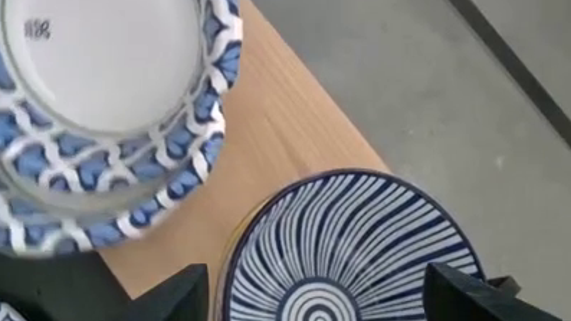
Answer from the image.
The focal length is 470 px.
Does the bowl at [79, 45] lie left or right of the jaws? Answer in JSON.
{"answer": "left"}
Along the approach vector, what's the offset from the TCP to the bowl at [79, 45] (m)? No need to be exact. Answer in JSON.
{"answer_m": 0.26}
